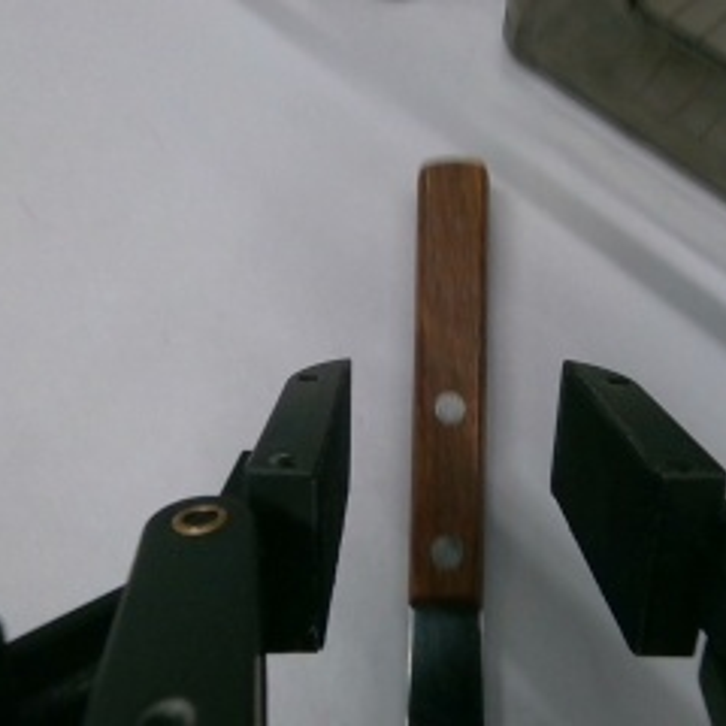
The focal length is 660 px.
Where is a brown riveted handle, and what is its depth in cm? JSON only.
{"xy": [446, 579], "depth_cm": 11.7}
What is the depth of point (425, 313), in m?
0.135
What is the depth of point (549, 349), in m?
0.140
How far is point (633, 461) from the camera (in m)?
0.074
